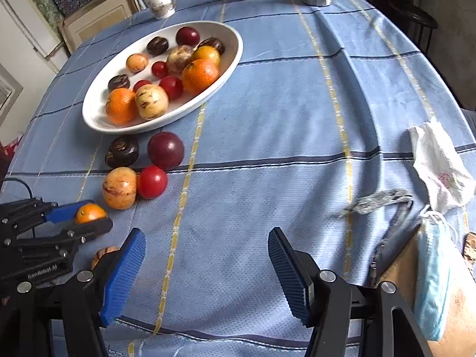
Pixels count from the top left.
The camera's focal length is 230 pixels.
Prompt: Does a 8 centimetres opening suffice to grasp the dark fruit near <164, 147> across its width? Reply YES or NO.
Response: YES

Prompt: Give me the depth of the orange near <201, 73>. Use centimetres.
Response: 23.4 centimetres

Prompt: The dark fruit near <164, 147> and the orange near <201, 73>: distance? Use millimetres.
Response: 95 millimetres

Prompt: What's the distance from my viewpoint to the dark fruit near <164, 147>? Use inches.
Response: 8.5 inches

